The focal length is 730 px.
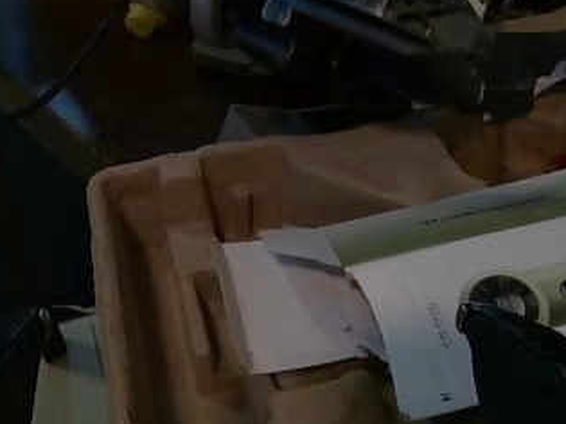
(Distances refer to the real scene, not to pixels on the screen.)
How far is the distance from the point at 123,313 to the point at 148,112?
0.695 feet

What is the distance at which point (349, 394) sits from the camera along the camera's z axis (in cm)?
21.9

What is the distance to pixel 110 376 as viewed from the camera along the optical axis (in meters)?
0.227

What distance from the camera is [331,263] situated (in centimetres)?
24.1

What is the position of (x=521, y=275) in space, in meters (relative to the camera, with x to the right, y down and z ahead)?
(0.070, 0.019, 0.225)

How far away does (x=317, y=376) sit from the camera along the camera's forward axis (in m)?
0.229

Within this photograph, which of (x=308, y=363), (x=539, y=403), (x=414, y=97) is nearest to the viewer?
(x=539, y=403)

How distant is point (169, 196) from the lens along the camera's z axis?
1.000 ft

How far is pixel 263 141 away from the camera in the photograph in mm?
315

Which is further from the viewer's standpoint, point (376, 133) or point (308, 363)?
point (376, 133)

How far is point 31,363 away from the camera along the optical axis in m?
0.101

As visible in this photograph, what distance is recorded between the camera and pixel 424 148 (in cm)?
31.2

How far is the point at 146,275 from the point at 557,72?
0.637ft

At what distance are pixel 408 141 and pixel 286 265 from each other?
0.310ft

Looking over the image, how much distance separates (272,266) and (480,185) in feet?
0.312

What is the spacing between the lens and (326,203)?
12.19 inches

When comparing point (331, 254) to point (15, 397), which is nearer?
point (15, 397)

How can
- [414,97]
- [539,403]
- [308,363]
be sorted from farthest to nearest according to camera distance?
[414,97], [308,363], [539,403]

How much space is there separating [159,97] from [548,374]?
382 mm

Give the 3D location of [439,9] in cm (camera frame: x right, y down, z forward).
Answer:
(5.8, -7.6, 28.4)

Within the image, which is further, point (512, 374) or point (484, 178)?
point (484, 178)

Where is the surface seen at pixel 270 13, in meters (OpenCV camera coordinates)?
(-0.005, -0.076, 0.283)

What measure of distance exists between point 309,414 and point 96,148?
9.80 inches
